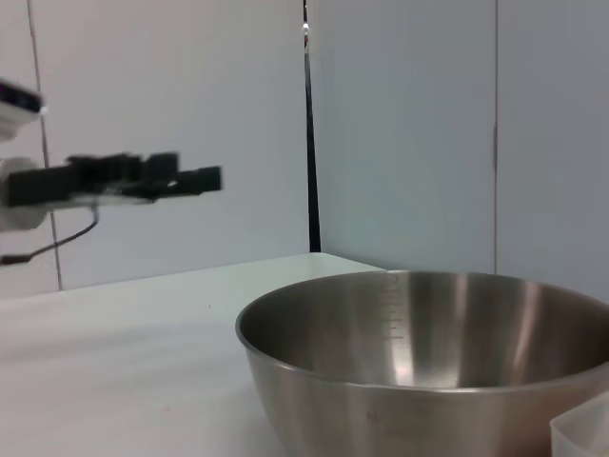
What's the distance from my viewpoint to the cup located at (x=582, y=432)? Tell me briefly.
The cup located at (x=582, y=432) sits 25.8 centimetres from the camera.
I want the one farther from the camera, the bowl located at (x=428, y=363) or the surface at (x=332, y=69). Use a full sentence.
Given the bowl located at (x=428, y=363) and the surface at (x=332, y=69), the farther one from the lens is the surface at (x=332, y=69).
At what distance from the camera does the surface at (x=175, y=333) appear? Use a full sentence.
In this image, the depth of the surface at (x=175, y=333) is roughly 63.3 centimetres.
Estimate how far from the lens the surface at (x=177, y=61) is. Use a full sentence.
Along the camera's viewing axis, the surface at (x=177, y=61) is 86.1 centimetres out.
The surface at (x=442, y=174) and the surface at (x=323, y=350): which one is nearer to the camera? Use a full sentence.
Of the surface at (x=442, y=174) and the surface at (x=323, y=350), the camera is closer to the surface at (x=323, y=350).
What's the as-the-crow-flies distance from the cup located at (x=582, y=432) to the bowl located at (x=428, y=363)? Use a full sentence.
The distance of the cup located at (x=582, y=432) from the bowl located at (x=428, y=363) is about 19.0 centimetres.
